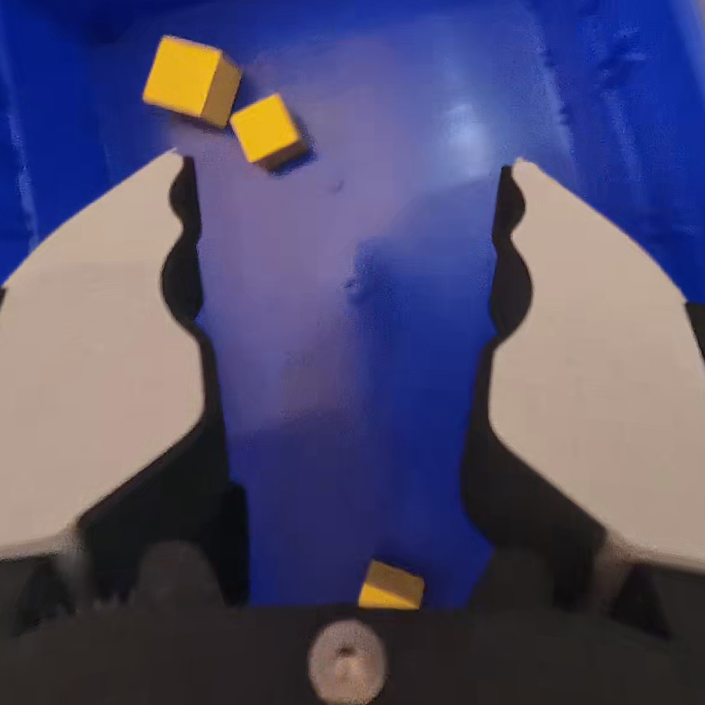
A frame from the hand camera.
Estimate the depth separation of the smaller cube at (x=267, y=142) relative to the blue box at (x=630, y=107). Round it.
It's 6 centimeters farther away.
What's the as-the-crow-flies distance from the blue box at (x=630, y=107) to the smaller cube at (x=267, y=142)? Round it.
My estimate is 12 centimeters.
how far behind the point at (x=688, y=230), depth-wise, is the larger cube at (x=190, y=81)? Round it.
Close to 6 centimeters.
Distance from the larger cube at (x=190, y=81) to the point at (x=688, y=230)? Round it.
They're about 17 centimeters apart.
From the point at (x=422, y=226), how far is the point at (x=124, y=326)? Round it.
~18 centimeters
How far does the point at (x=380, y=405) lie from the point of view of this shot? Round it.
Roughly 26 centimeters from the viewpoint.
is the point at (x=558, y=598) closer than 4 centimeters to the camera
No.
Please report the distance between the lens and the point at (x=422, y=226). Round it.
Estimated at 24 centimeters.
